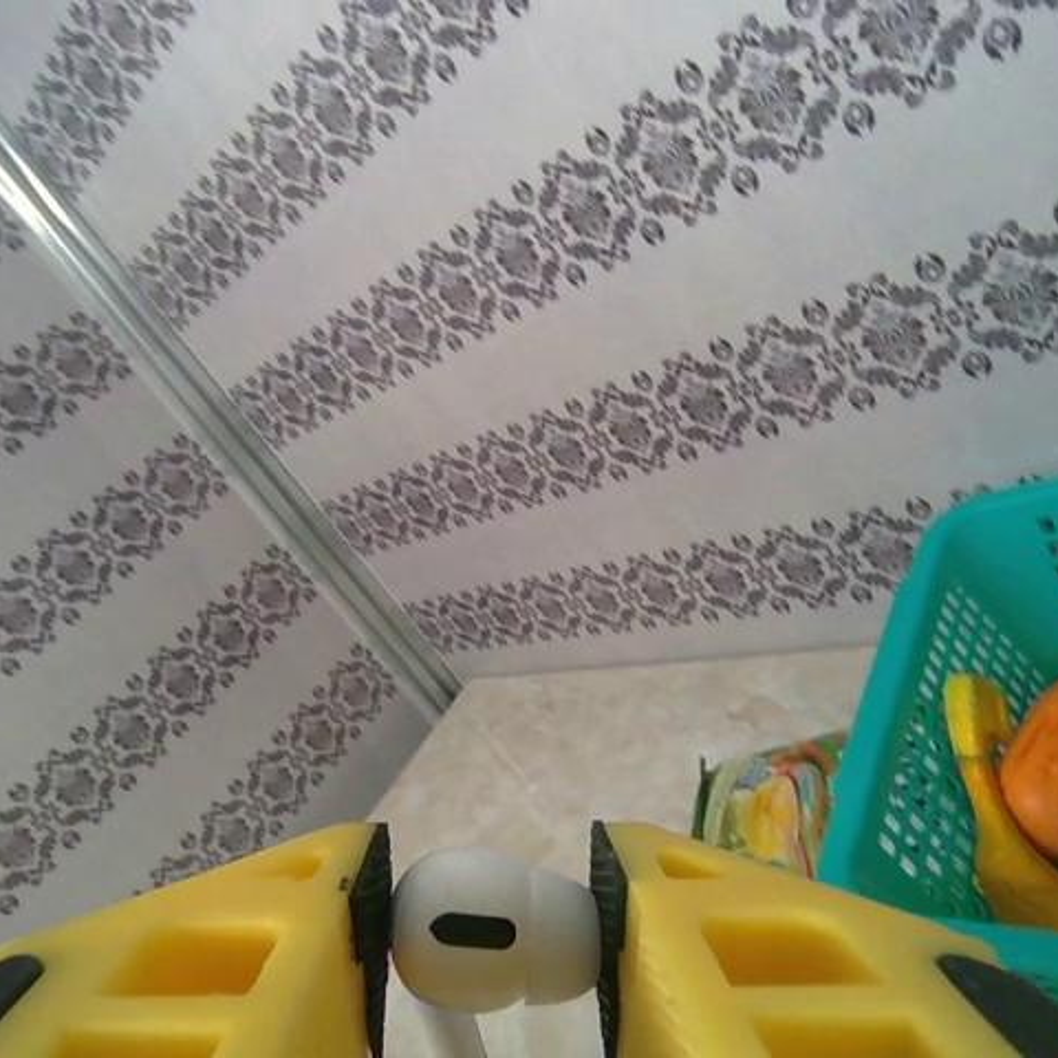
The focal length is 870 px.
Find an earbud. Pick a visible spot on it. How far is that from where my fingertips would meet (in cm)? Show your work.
Where the fingertips would meet: at (495, 865), depth ≈ 9.3 cm
Earbud: at (492, 931), depth ≈ 8.3 cm
Forward = object depth − fingertip depth = 8.3 − 9.3 = -1.0 cm
Right of the fingertips ≈ 0.0 cm
Down from the fingertips ≈ 0.2 cm
Straight-line distance = √(forward² + right² + down²) = √((-1.0)² + 0.0² + 0.2²) = 1.0 cm
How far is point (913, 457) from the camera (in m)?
0.479
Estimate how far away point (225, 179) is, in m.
0.631
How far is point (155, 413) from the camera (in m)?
0.792
